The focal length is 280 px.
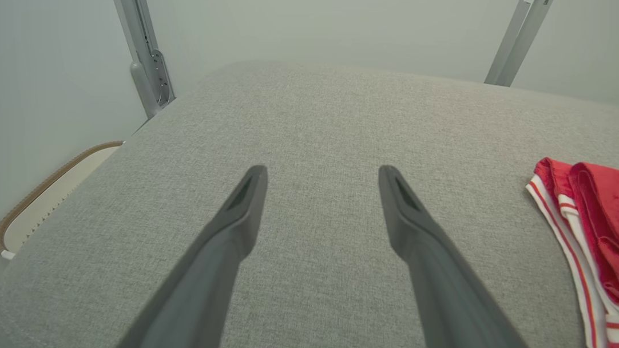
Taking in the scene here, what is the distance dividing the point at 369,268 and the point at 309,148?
136mm

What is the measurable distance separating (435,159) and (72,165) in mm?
677

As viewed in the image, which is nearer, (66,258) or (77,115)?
(66,258)

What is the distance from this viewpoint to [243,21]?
0.75 m

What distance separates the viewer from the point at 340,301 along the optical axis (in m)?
0.19

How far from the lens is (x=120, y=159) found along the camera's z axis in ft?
0.97

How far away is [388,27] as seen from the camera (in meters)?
0.70

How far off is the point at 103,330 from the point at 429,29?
0.82 metres

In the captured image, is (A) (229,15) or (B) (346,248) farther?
(A) (229,15)

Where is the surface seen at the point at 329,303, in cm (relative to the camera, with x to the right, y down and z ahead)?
(1.4, 8.7, 19.2)

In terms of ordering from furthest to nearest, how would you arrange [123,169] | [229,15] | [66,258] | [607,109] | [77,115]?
[229,15] > [77,115] > [607,109] > [123,169] > [66,258]

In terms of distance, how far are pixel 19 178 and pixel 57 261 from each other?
1.366ft

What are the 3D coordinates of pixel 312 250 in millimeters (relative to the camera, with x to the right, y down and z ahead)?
(3, 58, 214)

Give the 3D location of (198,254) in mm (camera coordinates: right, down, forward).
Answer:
(-27, 20, 70)

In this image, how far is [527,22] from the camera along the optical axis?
63.8cm

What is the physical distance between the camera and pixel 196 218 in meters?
0.23

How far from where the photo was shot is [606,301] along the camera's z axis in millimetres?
187

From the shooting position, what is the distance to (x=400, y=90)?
40.8 centimetres

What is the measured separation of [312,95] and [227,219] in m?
0.33

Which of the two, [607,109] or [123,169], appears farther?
[607,109]

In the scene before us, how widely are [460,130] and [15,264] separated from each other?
0.44 meters

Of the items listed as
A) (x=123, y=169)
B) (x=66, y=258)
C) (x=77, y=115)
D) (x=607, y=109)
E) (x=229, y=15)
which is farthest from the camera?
(x=229, y=15)

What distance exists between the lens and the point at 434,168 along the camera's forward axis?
0.28 meters
